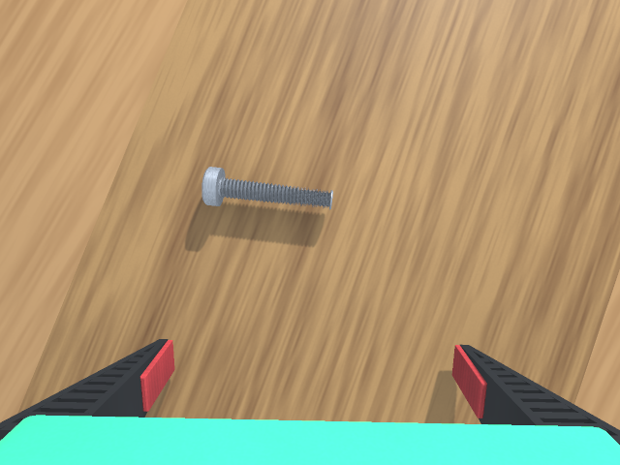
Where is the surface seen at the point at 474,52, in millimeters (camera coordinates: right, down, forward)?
(69, -76, 167)

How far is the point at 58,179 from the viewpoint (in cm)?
16.6

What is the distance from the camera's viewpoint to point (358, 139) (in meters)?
0.165

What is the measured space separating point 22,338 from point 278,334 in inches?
4.13

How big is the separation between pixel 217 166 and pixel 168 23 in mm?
66

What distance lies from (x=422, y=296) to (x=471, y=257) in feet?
0.084

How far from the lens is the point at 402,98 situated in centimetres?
16.6

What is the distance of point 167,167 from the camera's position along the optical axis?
165mm

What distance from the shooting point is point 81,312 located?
16.2 centimetres

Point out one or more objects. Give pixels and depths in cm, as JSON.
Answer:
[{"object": "bolt", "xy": [257, 191], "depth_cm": 15.4}]

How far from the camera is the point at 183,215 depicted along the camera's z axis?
0.164m

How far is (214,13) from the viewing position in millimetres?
169

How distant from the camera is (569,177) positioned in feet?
0.536

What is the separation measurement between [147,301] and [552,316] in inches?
6.48

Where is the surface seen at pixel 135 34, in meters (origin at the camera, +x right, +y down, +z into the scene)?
(-0.075, -0.085, 0.169)
